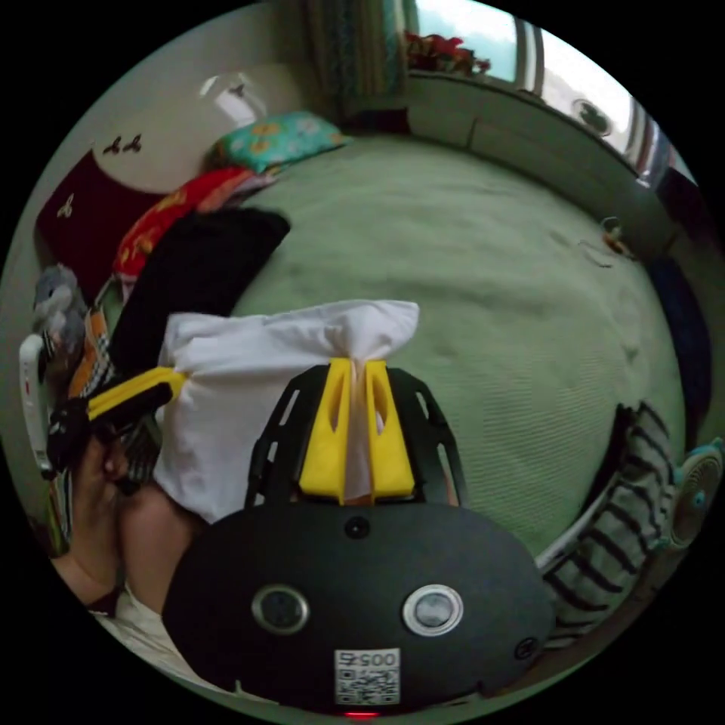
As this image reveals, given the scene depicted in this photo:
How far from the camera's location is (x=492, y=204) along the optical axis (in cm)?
41.1

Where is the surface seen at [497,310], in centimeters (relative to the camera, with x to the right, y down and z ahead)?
(20.1, -8.6, 27.6)

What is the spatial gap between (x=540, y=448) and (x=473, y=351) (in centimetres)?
15.8

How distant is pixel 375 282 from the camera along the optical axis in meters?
0.301

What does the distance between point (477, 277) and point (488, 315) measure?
0.246 feet

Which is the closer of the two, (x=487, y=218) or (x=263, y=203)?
(x=487, y=218)

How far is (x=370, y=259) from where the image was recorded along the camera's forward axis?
0.320 meters

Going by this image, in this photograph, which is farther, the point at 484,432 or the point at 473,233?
the point at 473,233

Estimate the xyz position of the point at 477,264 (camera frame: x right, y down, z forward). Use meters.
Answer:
(0.196, -0.177, 0.309)

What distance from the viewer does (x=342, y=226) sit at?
363mm

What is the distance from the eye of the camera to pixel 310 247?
344mm

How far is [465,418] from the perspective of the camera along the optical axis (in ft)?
0.741

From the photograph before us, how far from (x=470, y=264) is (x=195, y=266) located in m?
0.469

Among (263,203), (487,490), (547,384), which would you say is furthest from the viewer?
(263,203)

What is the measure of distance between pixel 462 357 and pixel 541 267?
0.309m

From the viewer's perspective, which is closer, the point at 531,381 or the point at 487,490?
the point at 487,490

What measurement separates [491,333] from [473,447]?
6.20 inches

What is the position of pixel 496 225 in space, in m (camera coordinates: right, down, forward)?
(0.305, -0.328, 0.365)

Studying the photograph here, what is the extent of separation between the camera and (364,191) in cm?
42.5

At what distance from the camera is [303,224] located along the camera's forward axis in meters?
0.379

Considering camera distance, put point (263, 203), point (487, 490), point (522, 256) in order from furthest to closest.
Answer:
point (263, 203)
point (522, 256)
point (487, 490)

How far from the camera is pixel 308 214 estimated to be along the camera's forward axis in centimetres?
39.7

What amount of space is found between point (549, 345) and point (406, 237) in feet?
1.002
